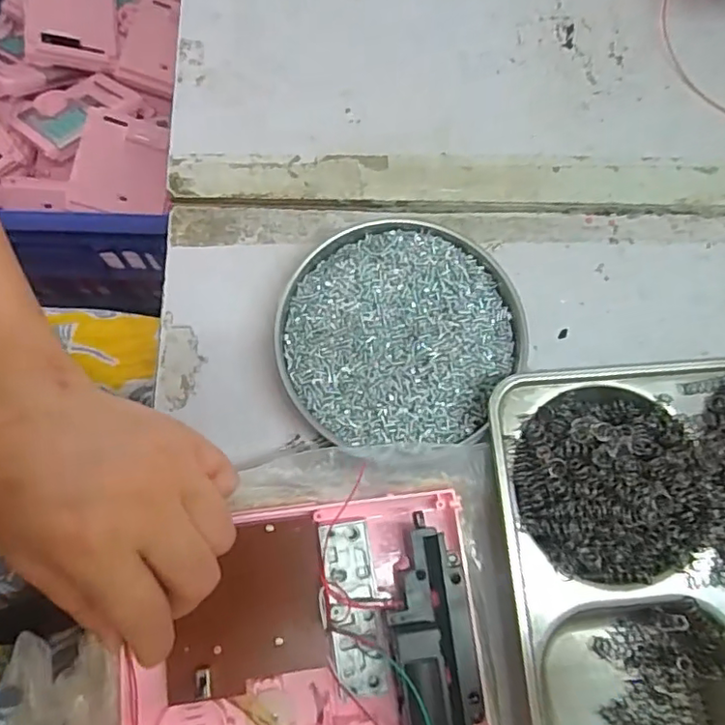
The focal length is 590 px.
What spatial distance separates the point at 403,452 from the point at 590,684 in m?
0.155

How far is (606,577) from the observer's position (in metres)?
0.284

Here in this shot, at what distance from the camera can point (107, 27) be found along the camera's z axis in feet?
3.134

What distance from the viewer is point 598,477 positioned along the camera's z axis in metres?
0.285

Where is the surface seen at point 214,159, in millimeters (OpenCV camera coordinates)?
(-90, -123, 357)

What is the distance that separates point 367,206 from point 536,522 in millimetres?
205

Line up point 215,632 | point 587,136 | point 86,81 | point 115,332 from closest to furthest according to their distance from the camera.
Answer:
point 215,632 → point 587,136 → point 115,332 → point 86,81

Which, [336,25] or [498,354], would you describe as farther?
[336,25]

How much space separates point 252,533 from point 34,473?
0.101 m

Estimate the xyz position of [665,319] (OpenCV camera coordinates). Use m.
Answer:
(0.183, -0.026, 0.356)

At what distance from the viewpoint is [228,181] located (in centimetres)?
35.3

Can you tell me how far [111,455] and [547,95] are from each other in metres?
0.336

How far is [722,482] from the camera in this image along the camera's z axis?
28.1 cm

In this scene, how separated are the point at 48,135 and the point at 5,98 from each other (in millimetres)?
120

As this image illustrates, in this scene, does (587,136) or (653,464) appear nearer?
(653,464)

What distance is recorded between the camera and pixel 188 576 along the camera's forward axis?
0.790ft

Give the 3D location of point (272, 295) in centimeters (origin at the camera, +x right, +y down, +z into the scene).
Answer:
(-5.3, -4.0, 34.7)

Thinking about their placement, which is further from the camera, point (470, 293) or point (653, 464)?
point (470, 293)

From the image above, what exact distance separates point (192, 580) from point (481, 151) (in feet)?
0.960

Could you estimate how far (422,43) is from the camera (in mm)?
391

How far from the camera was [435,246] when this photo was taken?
0.337 meters

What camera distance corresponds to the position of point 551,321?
35.4 centimetres

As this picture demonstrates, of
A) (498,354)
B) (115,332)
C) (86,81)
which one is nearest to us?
(498,354)
